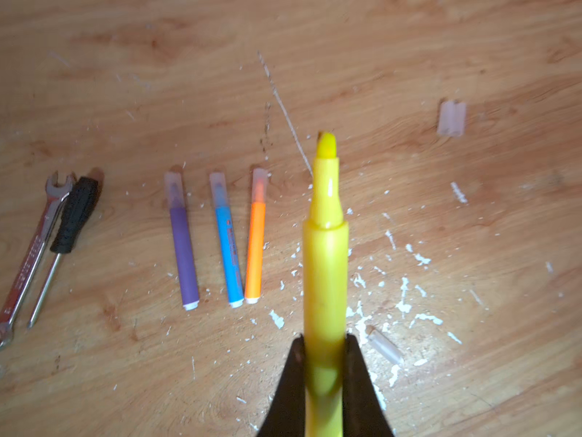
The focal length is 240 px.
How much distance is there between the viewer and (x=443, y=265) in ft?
0.889

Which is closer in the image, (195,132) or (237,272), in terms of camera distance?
(237,272)

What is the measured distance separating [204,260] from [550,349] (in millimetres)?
411

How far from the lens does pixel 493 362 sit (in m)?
0.260

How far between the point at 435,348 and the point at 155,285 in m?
0.312

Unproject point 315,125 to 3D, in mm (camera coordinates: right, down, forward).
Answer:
(32, -105, 290)

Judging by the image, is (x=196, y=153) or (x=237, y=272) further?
(x=196, y=153)

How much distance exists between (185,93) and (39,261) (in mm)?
218

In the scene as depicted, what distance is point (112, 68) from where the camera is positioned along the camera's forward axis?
0.301m

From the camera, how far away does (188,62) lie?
11.82 inches

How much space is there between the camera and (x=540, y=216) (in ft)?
0.894

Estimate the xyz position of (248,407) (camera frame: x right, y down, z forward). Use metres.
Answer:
(-0.041, 0.181, 0.265)

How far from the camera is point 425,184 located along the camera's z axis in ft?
0.919

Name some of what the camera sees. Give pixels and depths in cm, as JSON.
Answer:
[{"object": "yellow pen", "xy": [325, 246], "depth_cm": 7.4}, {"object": "translucent cap", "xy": [174, 189], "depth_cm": 27.8}, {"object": "purple pen", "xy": [183, 253], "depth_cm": 26.9}, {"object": "blue pen", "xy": [228, 253], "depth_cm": 26.6}, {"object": "orange pen", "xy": [255, 250], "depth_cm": 26.7}, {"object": "wrench", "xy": [29, 267], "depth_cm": 27.7}]

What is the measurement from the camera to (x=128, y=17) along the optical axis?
1.008 feet

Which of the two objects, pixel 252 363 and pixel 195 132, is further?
pixel 195 132

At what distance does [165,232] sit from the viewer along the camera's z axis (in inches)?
11.12

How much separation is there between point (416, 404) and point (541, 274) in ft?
0.690
